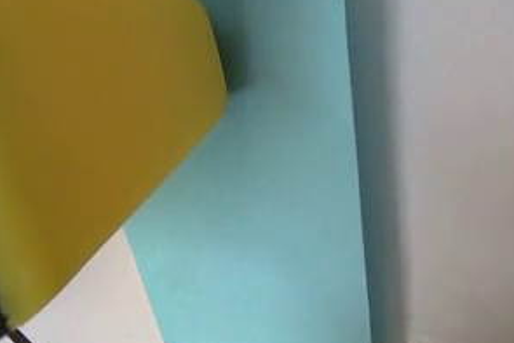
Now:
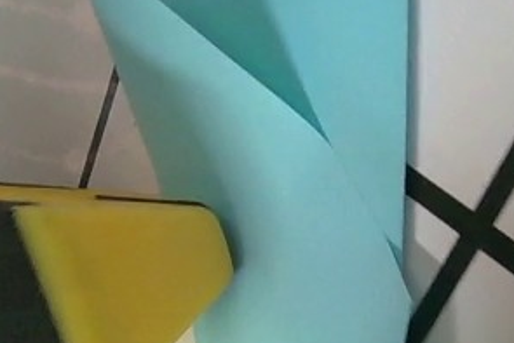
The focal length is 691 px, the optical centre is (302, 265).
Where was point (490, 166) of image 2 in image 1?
out of view
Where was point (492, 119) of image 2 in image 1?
out of view
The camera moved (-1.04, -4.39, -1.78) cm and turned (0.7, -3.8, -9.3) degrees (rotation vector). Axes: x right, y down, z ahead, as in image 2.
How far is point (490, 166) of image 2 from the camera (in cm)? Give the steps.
Same point in image 1: out of view, so can't triangulate
Depth ≈ 9.6 cm
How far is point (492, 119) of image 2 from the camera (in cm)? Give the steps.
Same point in image 1: out of view, so can't triangulate
Depth ≈ 9.6 cm
